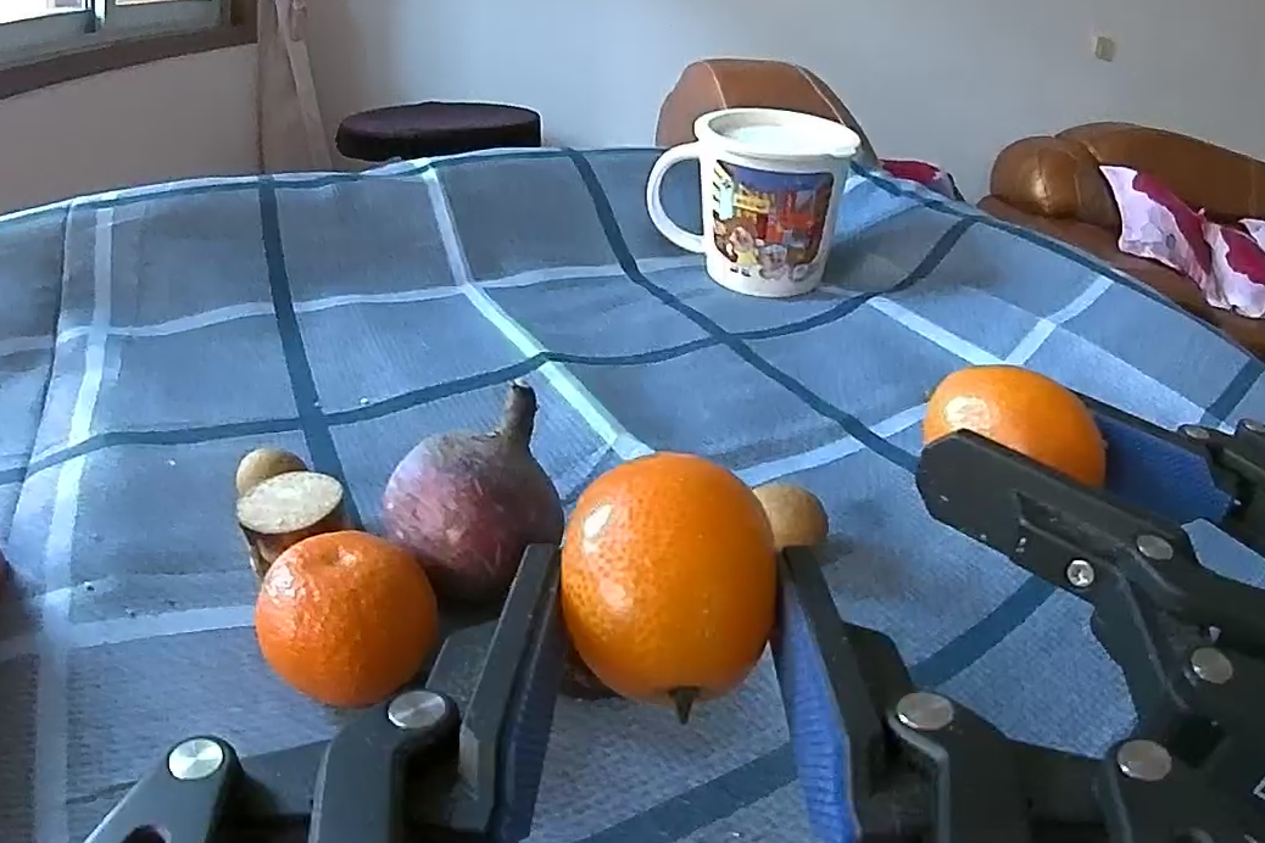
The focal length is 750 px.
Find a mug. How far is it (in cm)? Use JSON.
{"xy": [773, 168], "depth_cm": 40.0}
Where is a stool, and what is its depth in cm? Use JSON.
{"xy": [441, 124], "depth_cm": 199.9}
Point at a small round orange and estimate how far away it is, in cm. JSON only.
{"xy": [346, 608], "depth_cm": 15.7}
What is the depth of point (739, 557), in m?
0.106
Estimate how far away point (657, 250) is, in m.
0.481
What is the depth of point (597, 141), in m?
2.519
